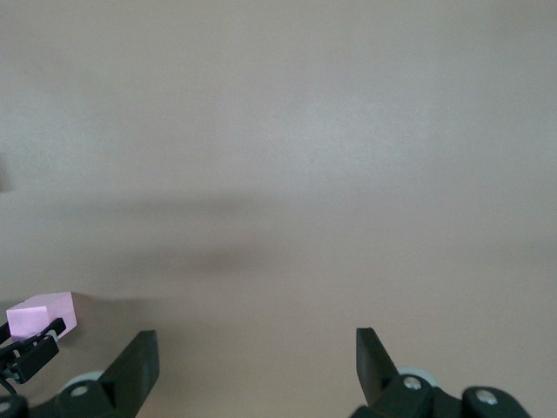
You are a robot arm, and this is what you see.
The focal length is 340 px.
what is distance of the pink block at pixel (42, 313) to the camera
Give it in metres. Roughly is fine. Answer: Around 0.50m.
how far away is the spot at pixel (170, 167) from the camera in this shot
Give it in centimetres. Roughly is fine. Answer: Approximately 53cm.
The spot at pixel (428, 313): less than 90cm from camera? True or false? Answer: True
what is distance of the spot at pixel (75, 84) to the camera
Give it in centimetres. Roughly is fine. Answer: Somewhere near 51cm.
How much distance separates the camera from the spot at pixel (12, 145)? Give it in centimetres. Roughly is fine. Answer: Close to 52cm.
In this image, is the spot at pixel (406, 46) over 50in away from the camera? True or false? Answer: False
